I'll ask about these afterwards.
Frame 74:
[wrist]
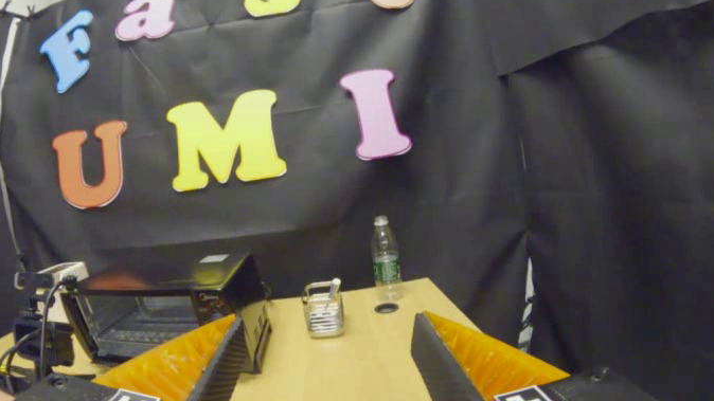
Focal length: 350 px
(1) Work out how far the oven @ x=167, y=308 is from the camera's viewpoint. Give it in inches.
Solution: The oven @ x=167, y=308 sits about 24.6 in away.
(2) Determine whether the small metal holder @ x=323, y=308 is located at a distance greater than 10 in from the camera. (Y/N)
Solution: Y
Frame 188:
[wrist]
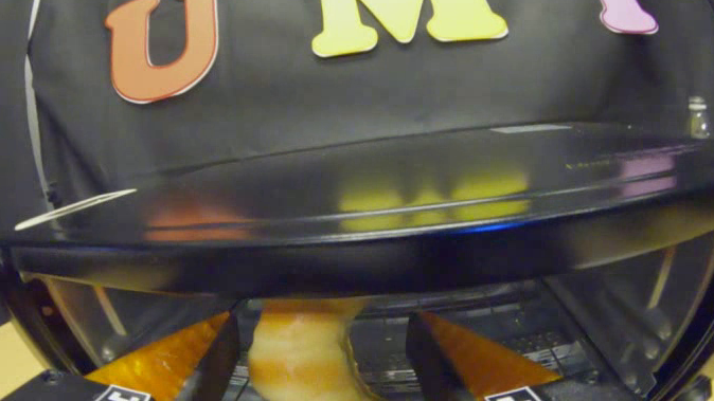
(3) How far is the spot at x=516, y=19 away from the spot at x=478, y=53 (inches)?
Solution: My estimate is 4.8 in.
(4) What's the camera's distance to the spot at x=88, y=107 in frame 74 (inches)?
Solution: 34.5 in from the camera.
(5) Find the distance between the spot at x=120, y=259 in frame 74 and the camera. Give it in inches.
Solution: Maybe 35.1 in.
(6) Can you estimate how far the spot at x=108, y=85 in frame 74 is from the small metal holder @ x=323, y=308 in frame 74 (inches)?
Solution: Close to 42.8 in.
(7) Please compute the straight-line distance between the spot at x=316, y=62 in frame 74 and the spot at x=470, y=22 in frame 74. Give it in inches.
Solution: Straight line: 22.5 in.
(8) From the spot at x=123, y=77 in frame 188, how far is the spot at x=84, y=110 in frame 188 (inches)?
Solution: Approximately 5.9 in.
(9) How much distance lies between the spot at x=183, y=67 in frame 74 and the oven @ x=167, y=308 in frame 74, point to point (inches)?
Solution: Approximately 33.2 in.
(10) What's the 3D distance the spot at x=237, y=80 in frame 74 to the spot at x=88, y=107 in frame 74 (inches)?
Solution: Looks like 22.7 in.
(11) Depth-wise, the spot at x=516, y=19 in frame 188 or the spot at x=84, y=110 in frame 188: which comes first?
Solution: The spot at x=516, y=19 in frame 188, it seems.
